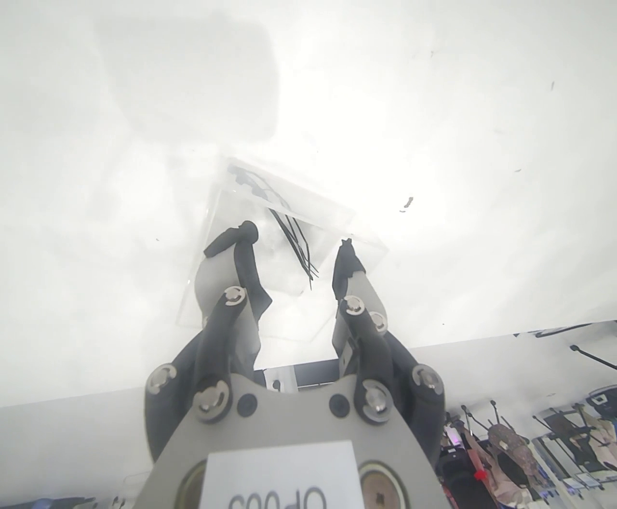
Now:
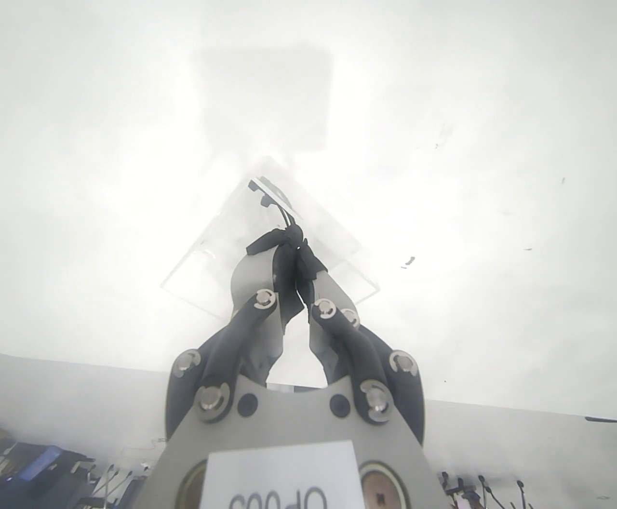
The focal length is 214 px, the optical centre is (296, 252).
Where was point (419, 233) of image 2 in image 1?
[416, 169]
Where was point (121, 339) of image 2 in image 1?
[95, 358]
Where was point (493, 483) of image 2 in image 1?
[473, 408]
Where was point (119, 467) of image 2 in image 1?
[125, 497]
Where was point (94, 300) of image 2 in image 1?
[48, 318]
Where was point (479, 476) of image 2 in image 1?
[461, 406]
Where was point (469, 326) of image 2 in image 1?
[463, 263]
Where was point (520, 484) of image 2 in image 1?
[493, 402]
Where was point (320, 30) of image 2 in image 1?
out of view
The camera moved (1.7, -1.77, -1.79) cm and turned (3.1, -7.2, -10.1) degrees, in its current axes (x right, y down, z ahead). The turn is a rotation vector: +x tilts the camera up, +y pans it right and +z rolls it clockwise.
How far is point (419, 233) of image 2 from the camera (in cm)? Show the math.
Same point in image 1: (416, 169)
Lens distortion: small
Without the rotation = (416, 169) rotated by (-3.1, 7.2, 10.1) degrees = (465, 202)
Parallax in x = 465 - 419 = 46 px
Pixels from centre = 465 - 296 = 169 px
Depth = (focal length × move right - pixels from centre × move ahead) / parallax = (214 × 1.7 - 169 × (-1.79)) / 46 = (363.8 - (-302.51)) / 46 = 666.31 / 46 = 14.5 cm
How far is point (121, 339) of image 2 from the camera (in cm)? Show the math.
Same point in image 1: (95, 358)
Lens distortion: small
Without the rotation = (95, 358) rotated by (-3.1, 7.2, 10.1) degrees = (122, 329)
Parallax in y = 329 - 339 = -10 px
Pixels from centre = 329 - 252 = 77 px
Depth = (focal length × move down - pixels from centre × move ahead) / parallax = (214 × (-1.77) - 77 × (-1.79)) / (-10) = (-378.78 - (-137.83)) / (-10) = -240.95 / (-10) = 24.1 cm
